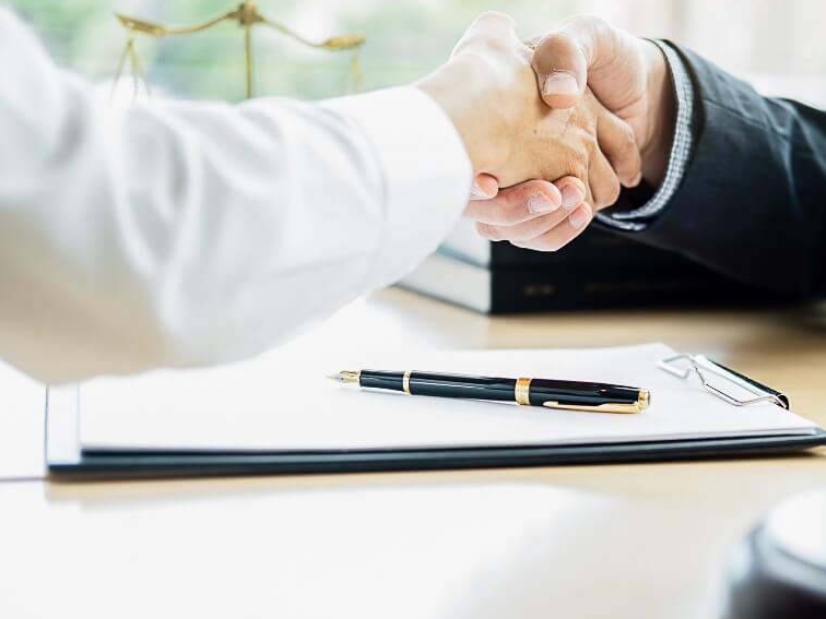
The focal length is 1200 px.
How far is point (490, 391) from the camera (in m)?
0.770
